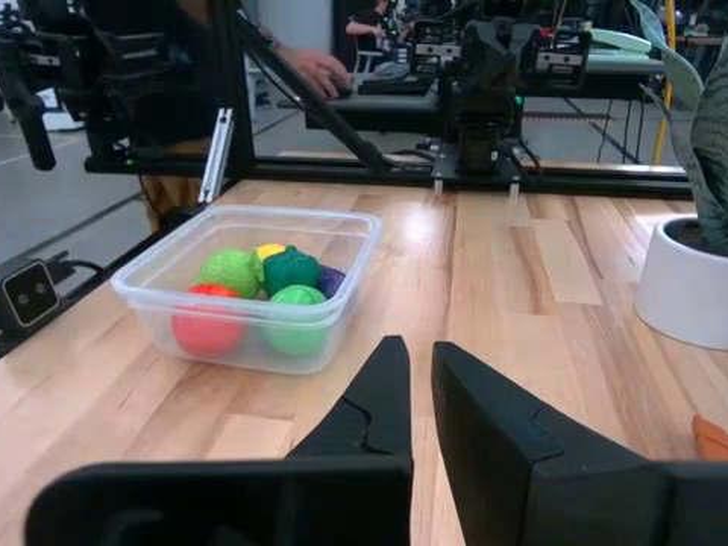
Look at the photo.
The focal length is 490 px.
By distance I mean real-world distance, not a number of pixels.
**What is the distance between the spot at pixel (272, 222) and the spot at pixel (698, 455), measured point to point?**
My estimate is 36.5 cm.

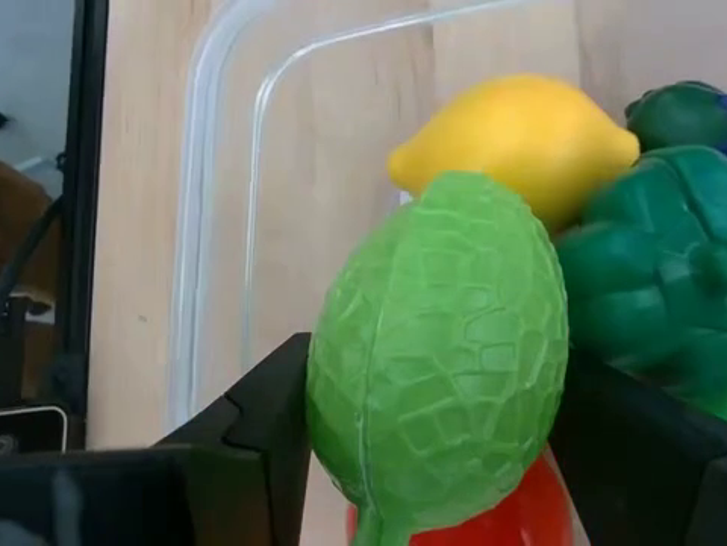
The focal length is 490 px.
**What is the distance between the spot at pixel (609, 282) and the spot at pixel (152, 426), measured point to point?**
My estimate is 17.2 cm.

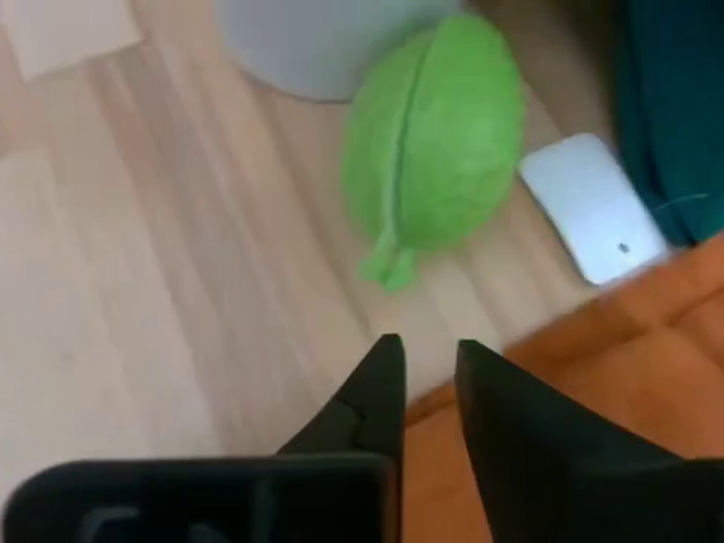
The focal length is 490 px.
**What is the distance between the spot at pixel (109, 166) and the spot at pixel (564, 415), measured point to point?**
My estimate is 16.2 cm.

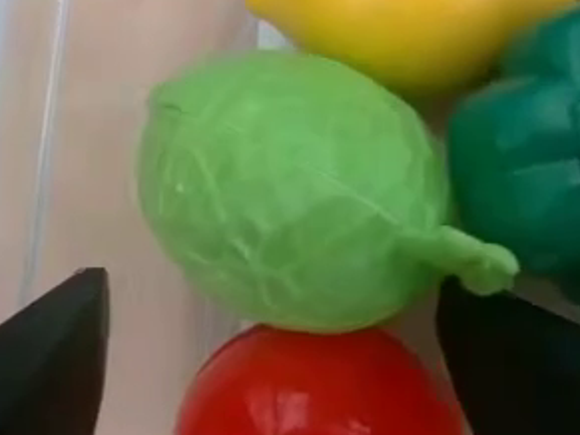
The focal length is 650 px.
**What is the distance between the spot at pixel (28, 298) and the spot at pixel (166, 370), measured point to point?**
My estimate is 4.3 cm.

